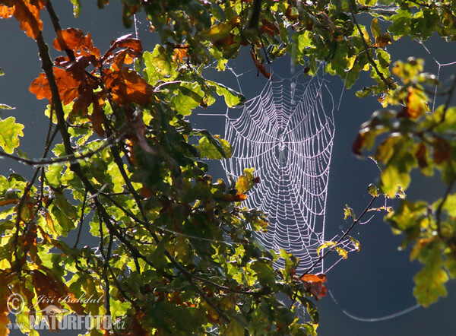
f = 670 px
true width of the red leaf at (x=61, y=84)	0.046 metres
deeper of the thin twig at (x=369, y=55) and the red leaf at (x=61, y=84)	The thin twig
